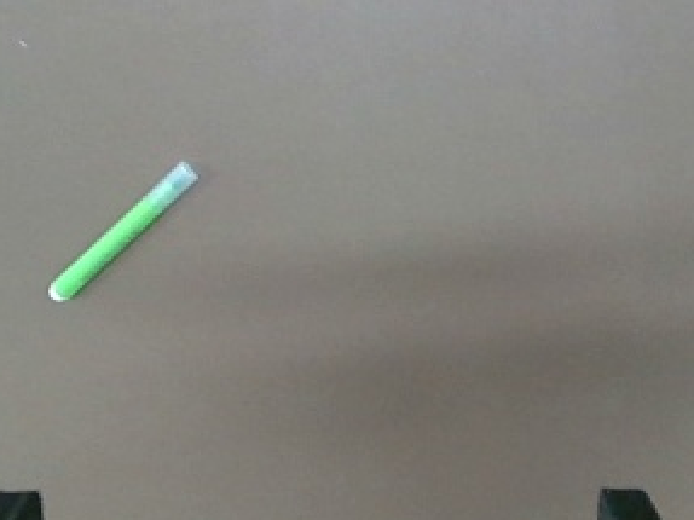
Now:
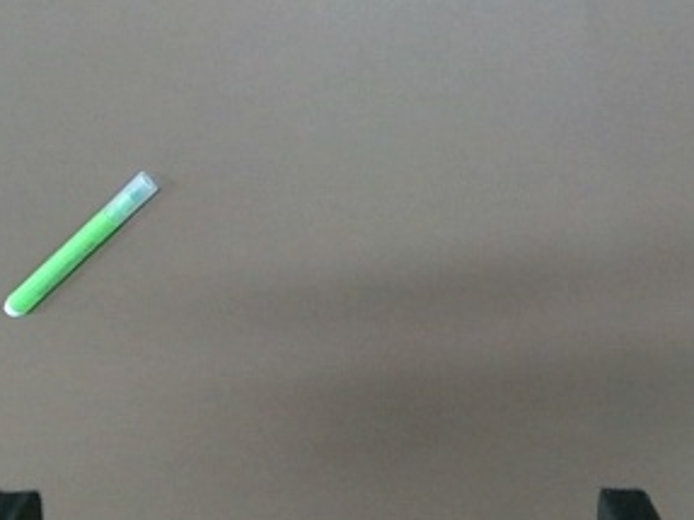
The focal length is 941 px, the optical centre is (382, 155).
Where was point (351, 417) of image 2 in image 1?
[385, 396]
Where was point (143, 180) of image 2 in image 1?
[184, 169]
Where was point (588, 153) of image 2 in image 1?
[614, 142]
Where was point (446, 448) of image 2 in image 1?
[476, 426]
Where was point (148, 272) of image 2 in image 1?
[188, 258]
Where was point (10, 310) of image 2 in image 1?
[55, 296]
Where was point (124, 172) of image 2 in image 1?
[165, 162]
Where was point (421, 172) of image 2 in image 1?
[453, 161]
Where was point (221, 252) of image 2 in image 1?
[259, 239]
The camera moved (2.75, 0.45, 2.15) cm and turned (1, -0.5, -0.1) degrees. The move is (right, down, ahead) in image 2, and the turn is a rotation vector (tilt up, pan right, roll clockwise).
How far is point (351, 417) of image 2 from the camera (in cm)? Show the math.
Same point in image 1: (385, 396)
Lens distortion: small
Without the rotation = (385, 396) rotated by (-1, 0.5, 0.1) degrees = (393, 414)
Shift in x = 393 - 351 = 42 px
Pixels from centre = 393 - 382 = 11 px
Depth = (focal length * move right - pixels from centre * move ahead) / shift = (941 * 2.75 - 11 * 2.15) / 42 = (2587.75 - 23.65) / 42 = 2564.1 / 42 = 61.0 cm
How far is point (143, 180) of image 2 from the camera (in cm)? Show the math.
Same point in image 1: (184, 169)
Lens distortion: small
Without the rotation = (184, 169) rotated by (-1, 0.5, 0.1) degrees = (192, 185)
Shift in x = 192 - 143 = 49 px
Pixels from centre = 192 - 382 = -190 px
Depth = (focal length * move right - pixels from centre * move ahead) / shift = (941 * 2.75 - (-190) * 2.15) / 49 = (2587.75 - (-408.5)) / 49 = 2996.25 / 49 = 61.1 cm
